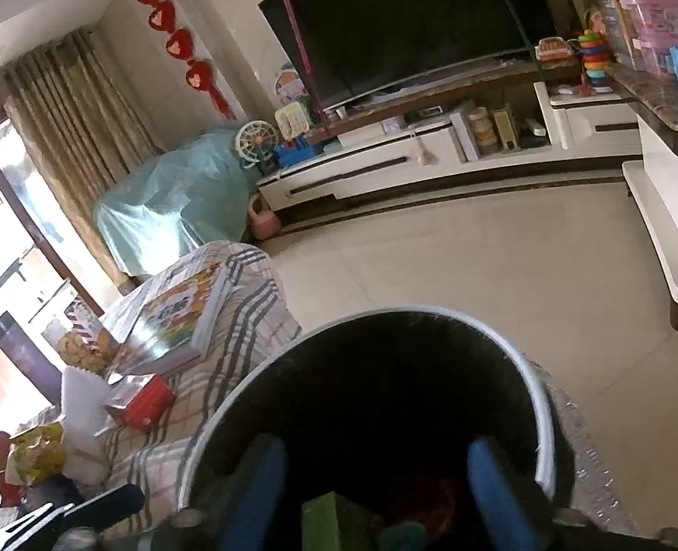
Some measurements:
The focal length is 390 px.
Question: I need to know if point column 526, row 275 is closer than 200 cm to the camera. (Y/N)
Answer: Y

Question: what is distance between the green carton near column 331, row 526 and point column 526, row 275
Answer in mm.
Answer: 966 mm

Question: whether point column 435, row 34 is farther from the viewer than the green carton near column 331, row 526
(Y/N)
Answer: Y

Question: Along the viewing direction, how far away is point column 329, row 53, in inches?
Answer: 62.0 in

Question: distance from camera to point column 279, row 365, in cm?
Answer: 25.2 cm

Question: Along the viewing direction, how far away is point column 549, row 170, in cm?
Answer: 131.6 cm

